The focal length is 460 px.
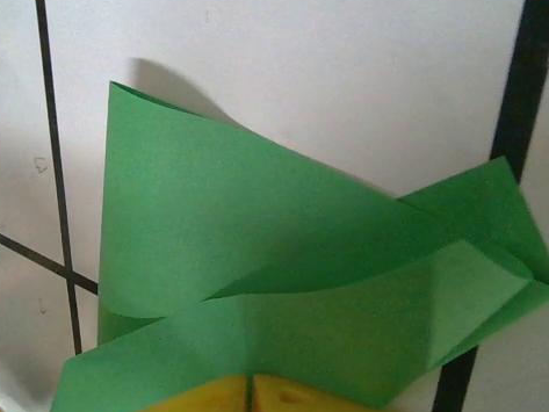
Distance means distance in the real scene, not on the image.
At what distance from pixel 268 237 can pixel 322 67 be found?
1.12 inches

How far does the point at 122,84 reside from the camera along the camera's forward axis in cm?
9.4

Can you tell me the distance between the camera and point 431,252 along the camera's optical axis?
0.064 meters

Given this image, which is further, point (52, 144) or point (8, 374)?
point (8, 374)

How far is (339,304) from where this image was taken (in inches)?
2.86

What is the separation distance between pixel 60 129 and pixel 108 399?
6.7 centimetres

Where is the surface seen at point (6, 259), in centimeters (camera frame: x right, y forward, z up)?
(-8.9, 14.5, -1.8)

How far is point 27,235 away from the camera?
13.3cm

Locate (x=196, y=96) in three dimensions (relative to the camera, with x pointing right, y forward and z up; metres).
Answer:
(-0.014, 0.083, 0.020)

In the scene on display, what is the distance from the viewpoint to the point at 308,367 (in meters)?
0.078

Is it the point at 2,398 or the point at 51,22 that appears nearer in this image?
the point at 51,22

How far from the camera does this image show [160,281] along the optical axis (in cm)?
9.5

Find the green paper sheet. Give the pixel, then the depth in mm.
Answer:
[254,247], 80 mm

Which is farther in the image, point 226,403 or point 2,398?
point 2,398

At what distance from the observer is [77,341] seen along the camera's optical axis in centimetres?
13.1

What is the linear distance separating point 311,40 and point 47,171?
8.4 cm

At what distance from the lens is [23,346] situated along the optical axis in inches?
6.12

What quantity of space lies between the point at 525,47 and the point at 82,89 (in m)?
0.086
